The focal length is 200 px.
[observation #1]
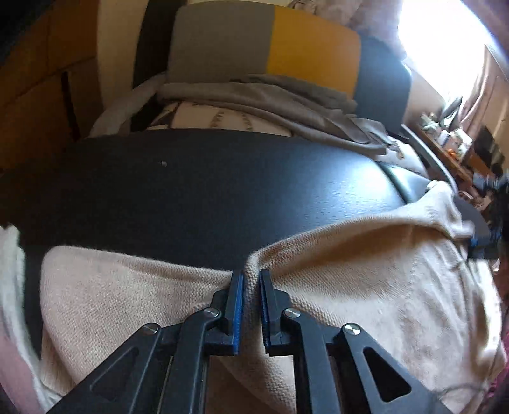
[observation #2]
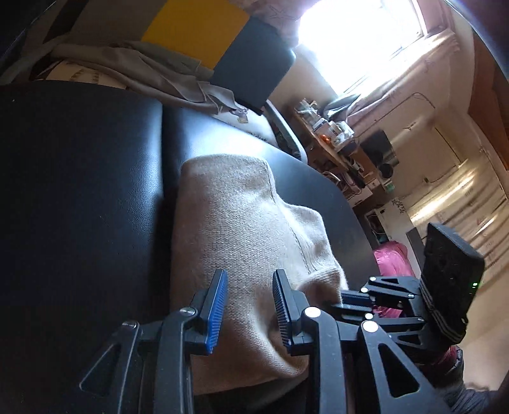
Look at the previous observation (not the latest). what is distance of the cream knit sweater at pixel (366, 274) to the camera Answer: 155 mm
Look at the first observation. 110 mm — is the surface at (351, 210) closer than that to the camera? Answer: no
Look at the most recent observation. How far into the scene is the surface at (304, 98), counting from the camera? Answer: 1189 mm
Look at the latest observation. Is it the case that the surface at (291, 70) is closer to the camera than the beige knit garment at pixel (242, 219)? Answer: no
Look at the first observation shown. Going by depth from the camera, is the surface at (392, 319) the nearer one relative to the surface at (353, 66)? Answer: yes
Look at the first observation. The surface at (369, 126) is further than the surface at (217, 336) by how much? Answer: 507 mm
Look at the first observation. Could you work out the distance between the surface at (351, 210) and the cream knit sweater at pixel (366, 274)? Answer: 91 mm
